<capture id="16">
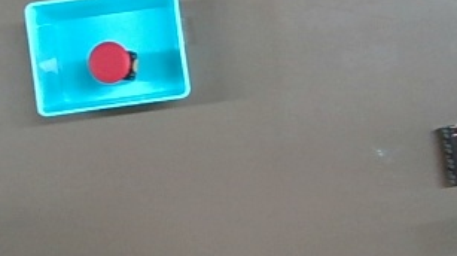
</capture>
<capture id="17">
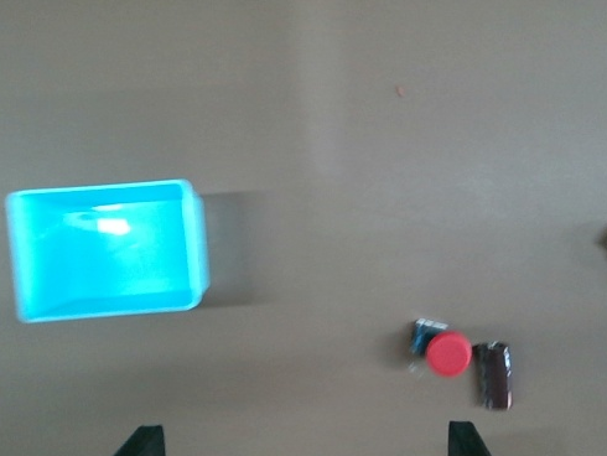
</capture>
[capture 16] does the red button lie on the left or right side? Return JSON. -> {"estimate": "left"}
